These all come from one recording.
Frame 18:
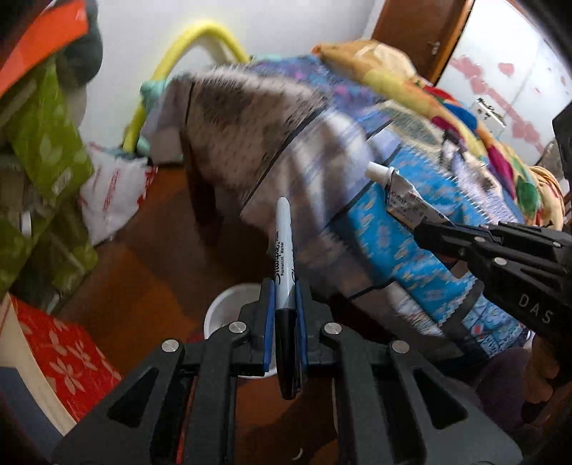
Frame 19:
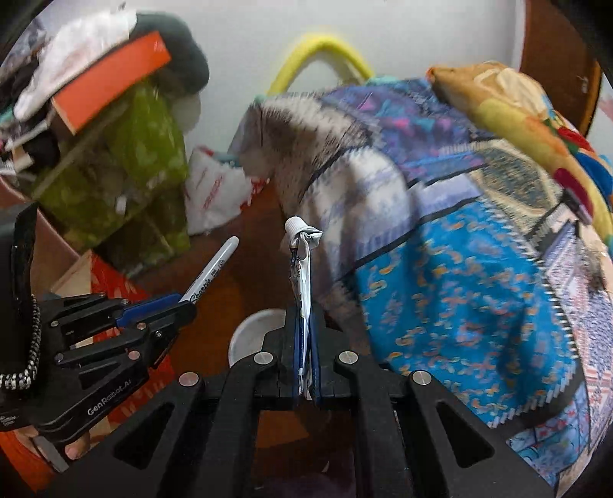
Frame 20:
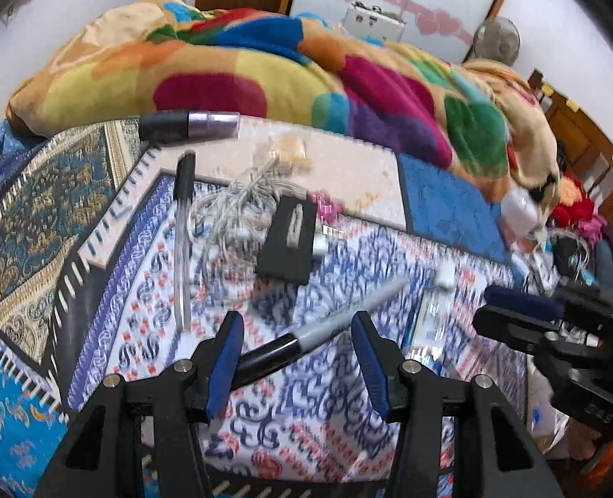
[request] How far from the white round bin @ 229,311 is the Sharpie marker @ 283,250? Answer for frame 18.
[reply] approx. 0.377 metres
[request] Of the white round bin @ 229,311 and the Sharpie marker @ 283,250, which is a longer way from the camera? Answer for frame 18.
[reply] the white round bin
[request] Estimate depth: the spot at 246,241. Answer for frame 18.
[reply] approx. 0.679 metres
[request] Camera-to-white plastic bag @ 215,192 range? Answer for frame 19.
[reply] approx. 0.764 metres
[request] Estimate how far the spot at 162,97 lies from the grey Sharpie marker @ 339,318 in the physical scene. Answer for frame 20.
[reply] approx. 0.290 metres
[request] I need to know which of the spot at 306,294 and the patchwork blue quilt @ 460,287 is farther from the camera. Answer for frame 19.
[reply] the patchwork blue quilt @ 460,287
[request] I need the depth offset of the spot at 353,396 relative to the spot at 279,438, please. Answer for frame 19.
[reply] approx. -0.407 metres
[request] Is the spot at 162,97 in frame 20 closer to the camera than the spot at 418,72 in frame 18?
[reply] yes
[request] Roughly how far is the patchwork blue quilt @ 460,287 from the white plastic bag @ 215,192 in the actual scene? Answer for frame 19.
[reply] approx. 0.772 metres
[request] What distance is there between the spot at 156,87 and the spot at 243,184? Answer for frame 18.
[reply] approx. 0.622 metres
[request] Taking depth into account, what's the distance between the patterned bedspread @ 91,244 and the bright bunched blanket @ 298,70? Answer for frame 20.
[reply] approx. 0.283 metres
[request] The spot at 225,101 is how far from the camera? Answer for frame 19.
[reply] approx. 0.784 metres
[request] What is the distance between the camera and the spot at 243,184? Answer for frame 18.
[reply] approx. 0.317 metres
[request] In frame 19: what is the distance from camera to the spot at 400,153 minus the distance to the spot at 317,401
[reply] approx. 0.183 metres
